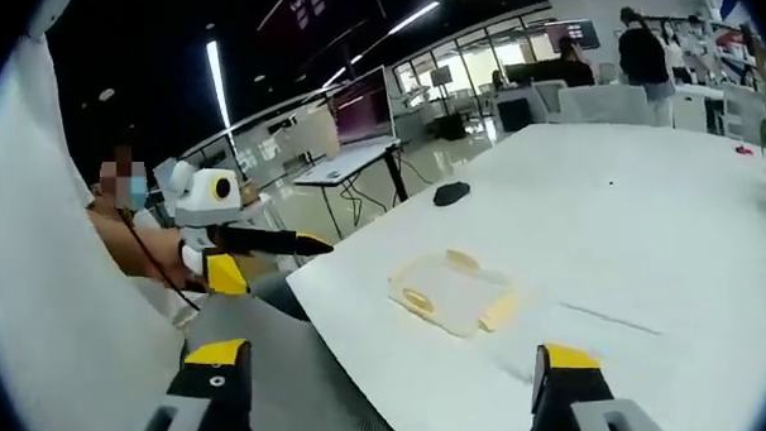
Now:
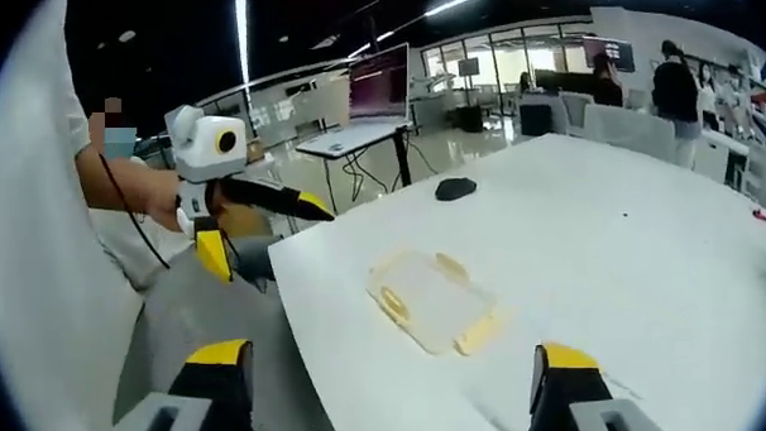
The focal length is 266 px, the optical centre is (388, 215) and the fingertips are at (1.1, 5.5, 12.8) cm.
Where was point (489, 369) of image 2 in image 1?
[514, 338]
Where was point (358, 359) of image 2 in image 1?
[395, 357]
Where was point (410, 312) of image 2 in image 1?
[433, 305]
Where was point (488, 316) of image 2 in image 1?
[504, 295]
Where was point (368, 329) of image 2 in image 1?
[397, 329]
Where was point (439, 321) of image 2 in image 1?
[461, 308]
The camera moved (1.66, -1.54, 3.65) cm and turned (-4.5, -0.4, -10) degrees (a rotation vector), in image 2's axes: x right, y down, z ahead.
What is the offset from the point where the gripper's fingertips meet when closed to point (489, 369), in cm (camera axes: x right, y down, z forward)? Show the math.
Match in image 1: (514, 338)
Lens distortion: too large to triangulate
Depth by eye ≈ 22.2 cm
Right of the camera ≈ 10.2 cm
Down from the camera ≈ 15.6 cm
Offset = (right, down, depth) - fingertips = (10.2, 15.6, 22.2) - (1.1, 5.5, 12.8) = (9.1, 10.1, 9.4) cm
Is that point where the fingertips would close? no
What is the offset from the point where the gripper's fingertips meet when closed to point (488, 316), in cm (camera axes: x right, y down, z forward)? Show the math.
Match in image 1: (504, 295)
Lens distortion: small
With the camera's turn undone = (504, 295) rotated by (4.5, 0.4, 10) degrees = (490, 292)
Disparity in y = 292 - 316 = -24 px
Pixels from centre = 292 - 215 = 77 px
Depth = (focal length · move down - pixels from centre · move ahead) / disparity = (266 · (-1.54) - 77 · 3.65) / (-24) = (-409.64 - 281.05) / (-24) = -690.69 / (-24) = 28.8 cm
Right of the camera ≈ 12.0 cm
Down from the camera ≈ 12.2 cm
Offset = (right, down, depth) - fingertips = (12.0, 12.2, 28.8) - (1.1, 5.5, 12.8) = (10.9, 6.7, 16.0) cm
Is that point where the fingertips would close? no
